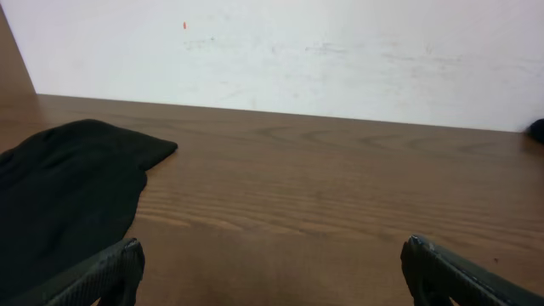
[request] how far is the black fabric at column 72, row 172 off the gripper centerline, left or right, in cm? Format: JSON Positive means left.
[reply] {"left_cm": 27.7}
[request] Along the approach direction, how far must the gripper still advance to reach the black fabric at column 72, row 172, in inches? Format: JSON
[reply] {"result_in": 10.0}
